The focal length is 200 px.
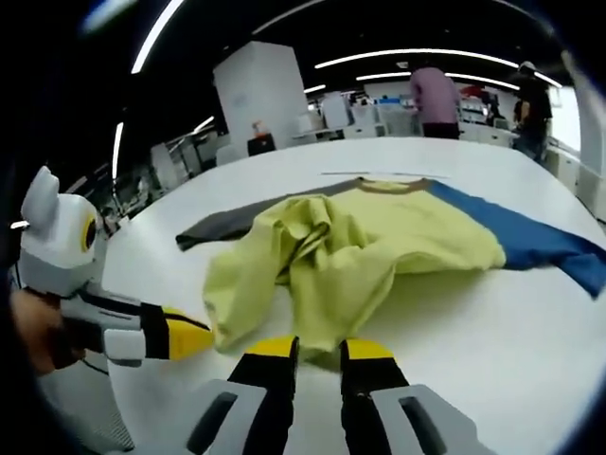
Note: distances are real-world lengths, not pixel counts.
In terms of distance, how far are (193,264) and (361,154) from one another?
21.68 inches

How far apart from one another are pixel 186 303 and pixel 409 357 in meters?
0.228

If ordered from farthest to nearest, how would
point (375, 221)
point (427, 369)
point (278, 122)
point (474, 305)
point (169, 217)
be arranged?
1. point (278, 122)
2. point (169, 217)
3. point (375, 221)
4. point (474, 305)
5. point (427, 369)

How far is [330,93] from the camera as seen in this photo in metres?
1.949

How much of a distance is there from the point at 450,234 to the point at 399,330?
4.89 inches

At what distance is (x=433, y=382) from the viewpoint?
0.083 m

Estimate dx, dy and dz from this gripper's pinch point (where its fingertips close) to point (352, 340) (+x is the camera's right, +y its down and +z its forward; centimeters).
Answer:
(0.9, -0.4, -2.9)

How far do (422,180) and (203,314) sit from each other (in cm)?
38.3

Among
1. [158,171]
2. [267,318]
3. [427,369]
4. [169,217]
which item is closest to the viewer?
[427,369]

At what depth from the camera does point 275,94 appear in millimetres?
2306

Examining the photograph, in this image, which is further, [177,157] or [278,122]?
[177,157]

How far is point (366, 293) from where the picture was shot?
105 mm

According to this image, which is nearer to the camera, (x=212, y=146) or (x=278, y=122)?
(x=278, y=122)

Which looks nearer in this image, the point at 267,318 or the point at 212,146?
the point at 267,318

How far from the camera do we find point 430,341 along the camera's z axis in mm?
106

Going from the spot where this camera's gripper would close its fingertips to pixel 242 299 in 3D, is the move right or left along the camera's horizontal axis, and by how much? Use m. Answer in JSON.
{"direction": "left", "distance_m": 0.062}

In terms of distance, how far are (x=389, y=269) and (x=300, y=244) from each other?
0.324ft

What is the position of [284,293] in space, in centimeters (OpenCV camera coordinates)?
(-2.7, 4.4, 17.7)

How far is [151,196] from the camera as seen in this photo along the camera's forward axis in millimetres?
3677

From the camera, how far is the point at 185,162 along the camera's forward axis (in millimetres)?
4065

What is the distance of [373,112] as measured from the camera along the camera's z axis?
1.866 metres

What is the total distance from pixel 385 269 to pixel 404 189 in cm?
24.5

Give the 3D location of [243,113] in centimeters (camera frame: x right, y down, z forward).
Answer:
(-106.0, -198.4, 242.3)

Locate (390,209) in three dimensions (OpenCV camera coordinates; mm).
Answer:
(101, -47, 250)

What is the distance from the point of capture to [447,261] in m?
0.104

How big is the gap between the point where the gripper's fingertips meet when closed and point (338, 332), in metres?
0.012

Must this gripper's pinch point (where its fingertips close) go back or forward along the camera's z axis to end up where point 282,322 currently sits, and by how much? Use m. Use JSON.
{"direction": "forward", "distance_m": 0.023}
